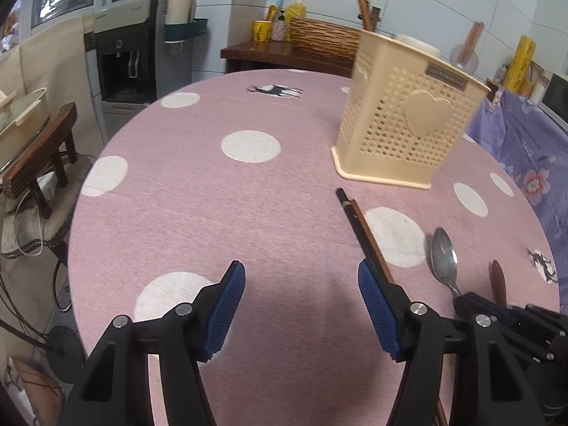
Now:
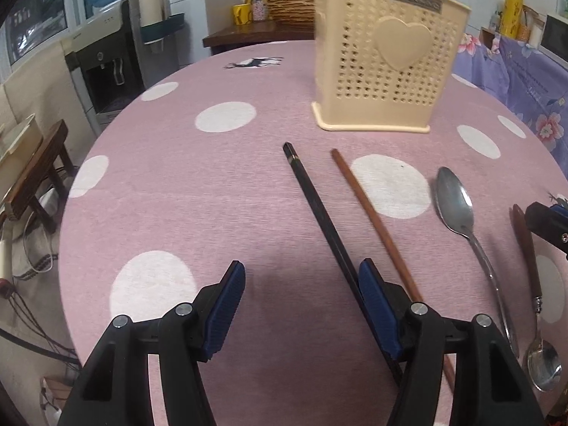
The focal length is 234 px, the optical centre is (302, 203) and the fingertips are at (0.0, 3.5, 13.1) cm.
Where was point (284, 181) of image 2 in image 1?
[309, 223]
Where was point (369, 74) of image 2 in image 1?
[391, 136]
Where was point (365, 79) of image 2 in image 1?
[387, 140]
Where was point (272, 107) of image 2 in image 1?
[296, 145]
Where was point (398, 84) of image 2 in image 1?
[413, 147]
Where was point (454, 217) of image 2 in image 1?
[442, 269]
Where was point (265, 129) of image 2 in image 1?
[290, 168]
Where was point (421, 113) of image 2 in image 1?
[427, 173]
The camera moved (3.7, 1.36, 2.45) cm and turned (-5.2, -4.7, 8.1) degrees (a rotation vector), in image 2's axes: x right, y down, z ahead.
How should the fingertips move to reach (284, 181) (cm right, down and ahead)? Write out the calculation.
Match in image 1: (309, 223)
Lens distortion: small
Without the rotation = (309, 223) rotated by (5.2, 4.7, -8.1) degrees = (329, 199)
Shift in x = 329 - 284 = 45 px
Pixels from centre = 329 - 302 = 27 px
Depth = (focal length · move right - pixels from centre · move ahead) / shift = (234 · 3.7 - 27 · 2.45) / 45 = (865.8 - 66.15) / 45 = 799.65 / 45 = 17.8 cm
Right of the camera = (x - centre x) · depth / focal length = (284 - 302) · 17.8 / 234 = -1.4 cm
Down from the camera = (y - centre y) · depth / focal length = (181 - 203) · 17.8 / 234 = -1.7 cm
Offset = (right, down, depth) - fingertips = (-1.4, -1.7, 17.8) - (0.0, 3.5, 13.1) = (-1.4, -5.2, 4.7) cm
Would the fingertips close on that exact spot? no
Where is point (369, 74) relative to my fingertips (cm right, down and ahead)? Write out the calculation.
Match in image 1: (391, 136)
Lens distortion: large, but it has little effect on this depth
Without the rotation = (391, 136) rotated by (5.2, 4.7, -8.1) degrees = (404, 95)
Shift in x = 404 - 369 = 35 px
Pixels from centre = 404 - 302 = 102 px
Depth = (focal length · move right - pixels from centre · move ahead) / shift = (234 · 3.7 - 102 · 2.45) / 35 = (865.8 - 249.9) / 35 = 615.9 / 35 = 17.6 cm
Right of the camera ≈ 5.9 cm
Down from the camera ≈ -11.3 cm
Offset = (right, down, depth) - fingertips = (5.9, -11.3, 17.6) - (0.0, 3.5, 13.1) = (5.9, -14.8, 4.5) cm
Would the fingertips close on that exact spot? no
